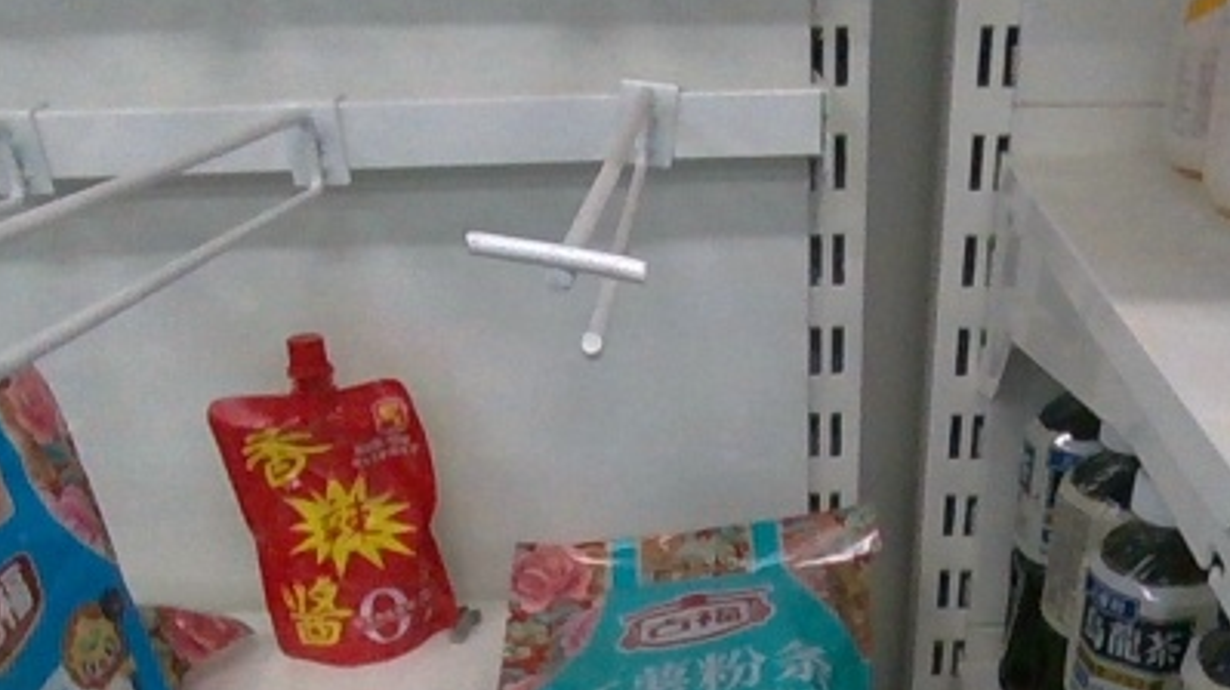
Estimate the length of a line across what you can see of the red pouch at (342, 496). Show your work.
Physical size ≈ 9.4 cm
Edge pixels: (248, 526), (433, 468)
Size in the image = √((433 − 248)² + (526 − 468)²) = 194 px
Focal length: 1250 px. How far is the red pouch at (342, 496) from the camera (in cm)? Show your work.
Depth = focal length × physical size / size in the image = 1250 × 9.4 / 194 = 60.6 cm
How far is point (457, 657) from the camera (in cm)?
65.5
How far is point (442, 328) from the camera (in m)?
0.624
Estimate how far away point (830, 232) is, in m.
0.625
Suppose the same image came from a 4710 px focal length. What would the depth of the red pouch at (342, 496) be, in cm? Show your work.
Depth = focal length × physical size / size in the image = 4710 × 9.4 / 194 = 228.2 cm
